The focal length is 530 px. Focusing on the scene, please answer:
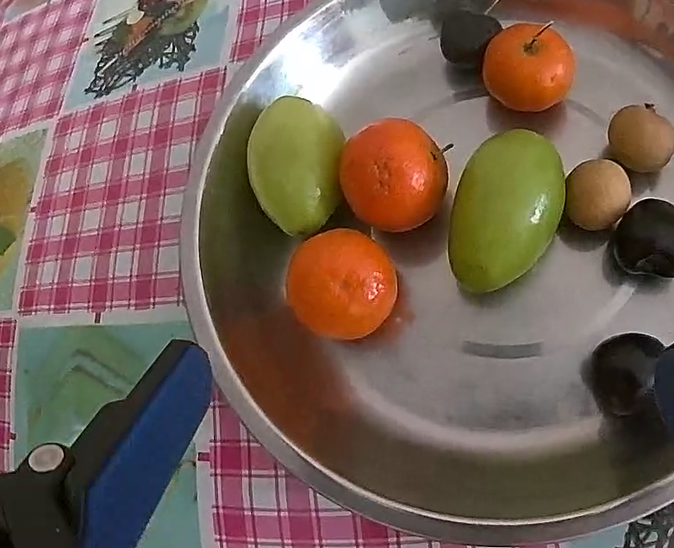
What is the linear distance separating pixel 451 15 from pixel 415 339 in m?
0.136

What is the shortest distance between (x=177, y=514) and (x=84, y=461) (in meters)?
0.133

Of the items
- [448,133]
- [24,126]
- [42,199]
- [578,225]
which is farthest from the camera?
[24,126]

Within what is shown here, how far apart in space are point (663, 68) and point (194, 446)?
0.246 meters

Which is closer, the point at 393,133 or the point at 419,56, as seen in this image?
the point at 393,133

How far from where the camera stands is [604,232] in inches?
6.90

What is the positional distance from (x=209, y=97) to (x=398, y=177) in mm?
130

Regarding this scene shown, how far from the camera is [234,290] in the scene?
188mm

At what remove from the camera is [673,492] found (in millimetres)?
116

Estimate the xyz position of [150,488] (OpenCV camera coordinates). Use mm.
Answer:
(-35, 39, 86)

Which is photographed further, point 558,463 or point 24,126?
point 24,126

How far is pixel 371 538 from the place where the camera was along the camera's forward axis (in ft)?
0.549

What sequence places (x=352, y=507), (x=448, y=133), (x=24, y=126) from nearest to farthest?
(x=352, y=507) → (x=448, y=133) → (x=24, y=126)

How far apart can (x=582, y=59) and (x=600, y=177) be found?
0.072m

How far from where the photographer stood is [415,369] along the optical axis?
0.183 meters

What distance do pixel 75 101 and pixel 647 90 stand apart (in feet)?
1.019

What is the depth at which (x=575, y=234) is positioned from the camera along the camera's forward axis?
17.8cm

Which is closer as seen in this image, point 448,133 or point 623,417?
point 623,417

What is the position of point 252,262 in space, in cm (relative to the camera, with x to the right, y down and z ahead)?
(-3.2, -0.4, 19.9)

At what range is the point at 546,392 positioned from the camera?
166mm

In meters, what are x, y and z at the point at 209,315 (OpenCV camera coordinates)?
(-0.043, 0.015, 0.175)

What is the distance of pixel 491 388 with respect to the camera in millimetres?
172

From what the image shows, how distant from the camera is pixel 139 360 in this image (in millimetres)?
215
